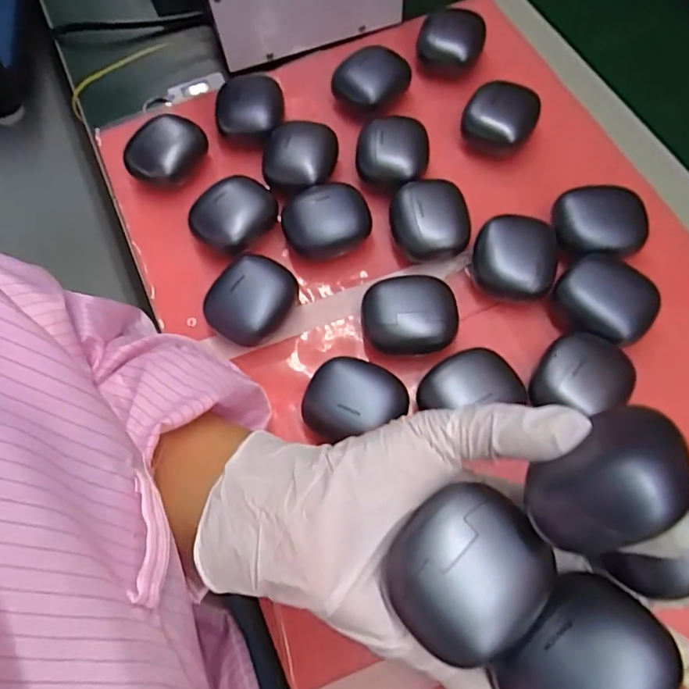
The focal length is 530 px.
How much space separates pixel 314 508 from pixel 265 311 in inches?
6.07

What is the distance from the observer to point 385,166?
36.0 centimetres

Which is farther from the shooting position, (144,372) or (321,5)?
(321,5)

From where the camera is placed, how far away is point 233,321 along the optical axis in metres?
0.323

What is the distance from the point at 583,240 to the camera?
1.112 ft

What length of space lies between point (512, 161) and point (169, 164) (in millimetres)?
244

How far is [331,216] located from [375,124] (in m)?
0.081

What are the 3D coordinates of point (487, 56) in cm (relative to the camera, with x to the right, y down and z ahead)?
(11.3, -22.7, 42.0)

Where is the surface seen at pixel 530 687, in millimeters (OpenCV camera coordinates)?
(62, 115, 179)

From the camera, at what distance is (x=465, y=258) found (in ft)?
1.167

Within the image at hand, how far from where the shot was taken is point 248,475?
0.218 m

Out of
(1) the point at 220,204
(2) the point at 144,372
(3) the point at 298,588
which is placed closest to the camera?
(3) the point at 298,588

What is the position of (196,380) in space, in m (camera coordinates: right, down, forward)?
(-0.072, 0.018, 0.258)

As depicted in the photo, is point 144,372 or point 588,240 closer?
point 144,372

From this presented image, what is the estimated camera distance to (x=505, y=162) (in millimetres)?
381

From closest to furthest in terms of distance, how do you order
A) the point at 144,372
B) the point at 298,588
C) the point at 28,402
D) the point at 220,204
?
the point at 28,402 < the point at 298,588 < the point at 144,372 < the point at 220,204

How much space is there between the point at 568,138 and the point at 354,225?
0.571ft

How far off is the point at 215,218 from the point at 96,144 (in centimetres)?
15.3

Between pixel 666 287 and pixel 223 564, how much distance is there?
1.021 ft

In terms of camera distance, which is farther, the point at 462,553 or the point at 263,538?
the point at 263,538

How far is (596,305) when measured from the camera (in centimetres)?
31.1

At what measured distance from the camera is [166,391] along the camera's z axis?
0.827 feet
